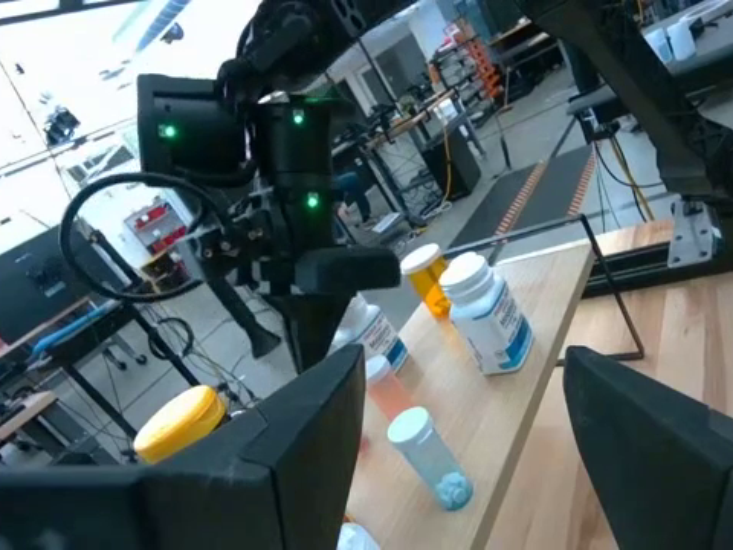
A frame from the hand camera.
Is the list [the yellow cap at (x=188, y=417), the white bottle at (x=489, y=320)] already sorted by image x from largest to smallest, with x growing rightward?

no

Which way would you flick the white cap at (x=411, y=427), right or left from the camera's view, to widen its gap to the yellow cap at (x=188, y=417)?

right

